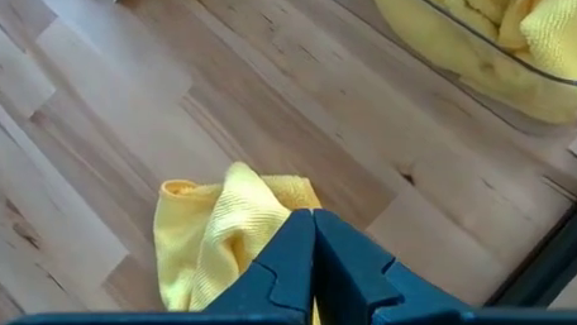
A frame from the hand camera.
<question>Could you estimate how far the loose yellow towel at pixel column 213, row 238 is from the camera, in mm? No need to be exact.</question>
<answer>~246mm.</answer>
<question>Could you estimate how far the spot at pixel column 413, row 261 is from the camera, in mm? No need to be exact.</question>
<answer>~283mm.</answer>
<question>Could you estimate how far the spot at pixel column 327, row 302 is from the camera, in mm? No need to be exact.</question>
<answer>~86mm.</answer>
